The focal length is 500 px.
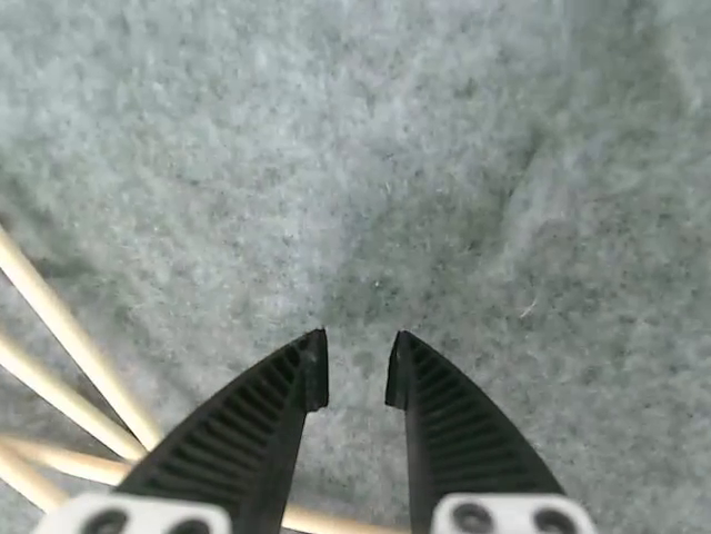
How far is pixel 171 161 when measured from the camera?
12.7cm

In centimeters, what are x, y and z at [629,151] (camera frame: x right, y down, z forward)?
(6.6, -2.9, 12.5)

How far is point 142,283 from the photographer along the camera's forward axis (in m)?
0.133

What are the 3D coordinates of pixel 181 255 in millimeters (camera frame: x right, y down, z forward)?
(-48, -3, 132)

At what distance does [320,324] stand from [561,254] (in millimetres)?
66

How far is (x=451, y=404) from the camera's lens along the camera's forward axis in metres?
0.100

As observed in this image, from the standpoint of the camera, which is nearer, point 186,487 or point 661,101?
point 186,487

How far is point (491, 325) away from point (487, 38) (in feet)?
0.236

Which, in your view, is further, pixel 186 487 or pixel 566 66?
pixel 566 66

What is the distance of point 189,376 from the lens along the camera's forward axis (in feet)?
0.453

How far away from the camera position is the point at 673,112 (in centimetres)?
12.3

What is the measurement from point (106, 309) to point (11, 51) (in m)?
0.068

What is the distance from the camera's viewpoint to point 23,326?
0.135 m

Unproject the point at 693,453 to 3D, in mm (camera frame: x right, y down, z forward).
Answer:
(93, 53, 142)

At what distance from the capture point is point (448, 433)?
0.093m

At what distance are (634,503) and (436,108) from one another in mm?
125

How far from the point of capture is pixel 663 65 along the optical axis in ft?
0.398

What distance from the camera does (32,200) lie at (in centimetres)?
13.0

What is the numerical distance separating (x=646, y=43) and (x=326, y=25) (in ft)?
0.252

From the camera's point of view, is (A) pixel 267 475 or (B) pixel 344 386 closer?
(A) pixel 267 475
